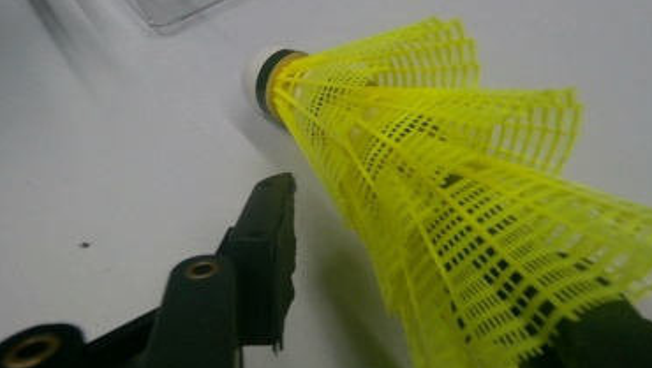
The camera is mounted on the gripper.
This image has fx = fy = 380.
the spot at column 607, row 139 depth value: 14cm
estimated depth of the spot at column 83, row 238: 13cm
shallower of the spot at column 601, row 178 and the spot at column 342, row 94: the spot at column 342, row 94
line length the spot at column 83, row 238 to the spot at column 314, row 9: 15cm
